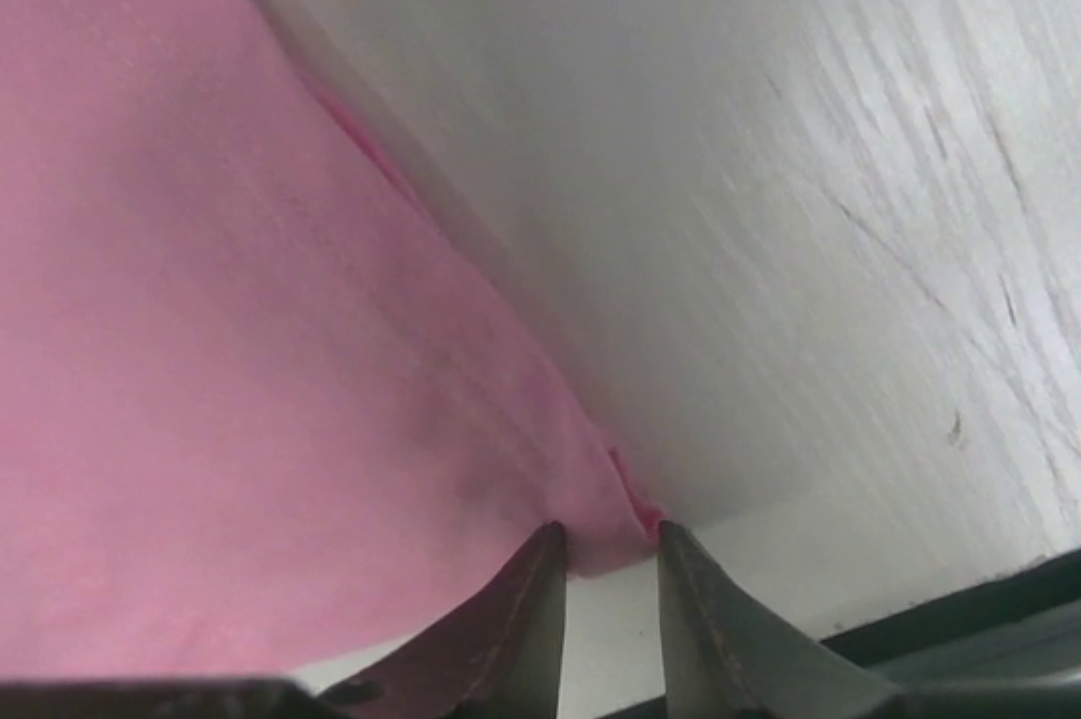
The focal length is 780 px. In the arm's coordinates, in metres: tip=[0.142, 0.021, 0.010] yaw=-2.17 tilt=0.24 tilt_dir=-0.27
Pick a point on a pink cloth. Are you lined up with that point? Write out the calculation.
Pink cloth: pixel (271, 430)
Spot straight below the gripper: (610, 531)
Gap right in the image ≈ -0.063 m
Gap up in the image ≈ 0.023 m
Image right, in the arm's axes = (cos(yaw), sin(yaw)) = (cos(-2.17), sin(-2.17)) = (-0.564, -0.826)
Image up, in the arm's axes = (-sin(yaw), cos(yaw)) = (0.826, -0.564)
Move = gap right × image right + gap up × image up = -0.063 × (-0.564, -0.826) + 0.023 × (0.826, -0.564) = (0.055, 0.039) m
Target = tip + move = (0.142, 0.021) + (0.055, 0.039) = (0.197, 0.060) m
Distance to move = √(0.055² + 0.039²) = 0.067 m
Lined up (within 0.02 m)? 0.067 ≥ 0.02, so no
